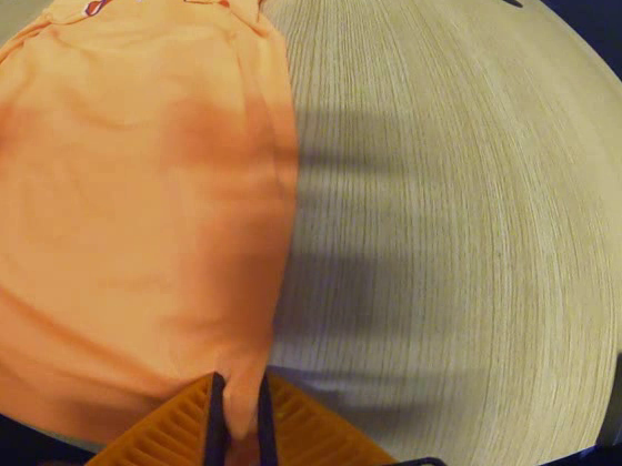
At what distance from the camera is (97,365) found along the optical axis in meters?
0.122

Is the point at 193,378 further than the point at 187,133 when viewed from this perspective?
No

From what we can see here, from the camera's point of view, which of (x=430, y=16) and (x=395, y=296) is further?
(x=430, y=16)

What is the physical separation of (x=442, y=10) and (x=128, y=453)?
44.7cm

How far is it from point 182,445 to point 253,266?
8.8 cm

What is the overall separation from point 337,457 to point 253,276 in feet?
0.295

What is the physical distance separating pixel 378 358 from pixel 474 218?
0.094 meters

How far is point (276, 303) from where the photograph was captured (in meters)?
0.147

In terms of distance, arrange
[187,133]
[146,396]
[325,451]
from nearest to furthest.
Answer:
[325,451] → [146,396] → [187,133]

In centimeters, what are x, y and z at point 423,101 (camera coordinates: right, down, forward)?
(7.6, -9.4, 20.9)

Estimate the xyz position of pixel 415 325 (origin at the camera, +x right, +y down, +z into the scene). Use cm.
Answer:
(4.7, 4.5, 14.8)

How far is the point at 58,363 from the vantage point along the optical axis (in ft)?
0.389

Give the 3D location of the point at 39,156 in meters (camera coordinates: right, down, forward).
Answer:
(-0.157, -0.053, 0.162)

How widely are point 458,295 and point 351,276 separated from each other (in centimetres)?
5.3

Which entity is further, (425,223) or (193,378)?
(425,223)

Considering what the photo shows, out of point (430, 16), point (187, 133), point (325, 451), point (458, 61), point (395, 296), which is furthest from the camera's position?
point (430, 16)

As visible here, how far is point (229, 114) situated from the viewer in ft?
0.596

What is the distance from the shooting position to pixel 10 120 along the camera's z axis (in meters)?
0.170

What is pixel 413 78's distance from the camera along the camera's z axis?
0.724 feet

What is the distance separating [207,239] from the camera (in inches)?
5.95

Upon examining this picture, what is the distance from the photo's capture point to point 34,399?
0.111m

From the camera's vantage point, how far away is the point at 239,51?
20.9 cm
